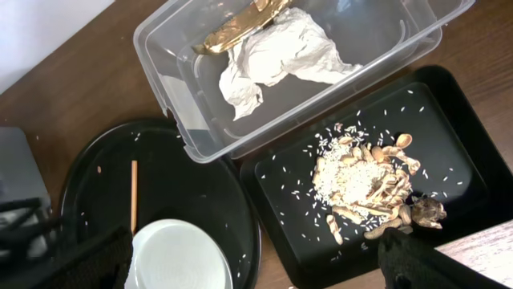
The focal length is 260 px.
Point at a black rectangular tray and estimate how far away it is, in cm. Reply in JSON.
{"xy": [457, 152], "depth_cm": 31.4}
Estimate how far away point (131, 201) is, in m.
0.432
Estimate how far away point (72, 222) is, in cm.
45.8
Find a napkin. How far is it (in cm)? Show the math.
Pixel: (280, 52)
Endpoints: (219, 86), (328, 38)
Apparent size = √((328 - 219)² + (86 - 38)²) = 119 px
Physical size ≈ 16.1 cm
Distance = focal length × physical size / apparent size = 260 × 16.1 / 119 = 35.2 cm
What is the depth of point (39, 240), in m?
0.268
